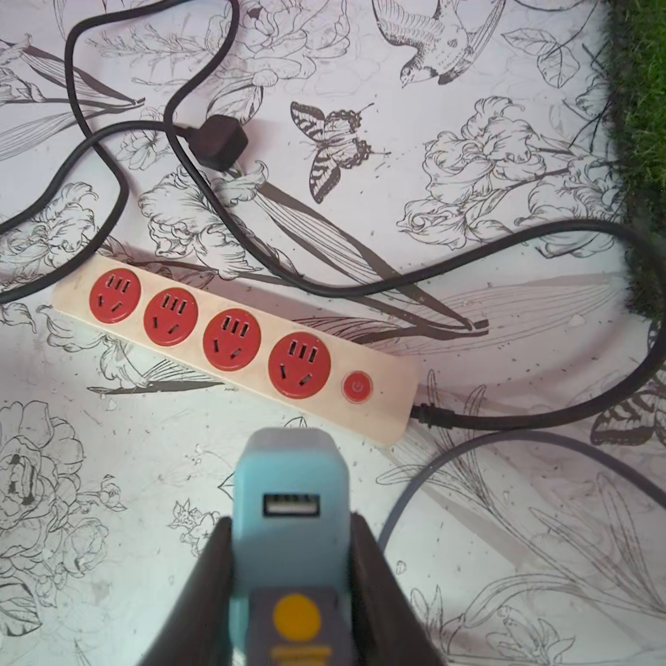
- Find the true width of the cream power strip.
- About 4.5 cm.
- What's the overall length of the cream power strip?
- Probably 23.8 cm.
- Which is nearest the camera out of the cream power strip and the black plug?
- The cream power strip is in front.
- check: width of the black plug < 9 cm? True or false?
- true
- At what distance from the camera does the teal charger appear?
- Depth: 8.1 cm.
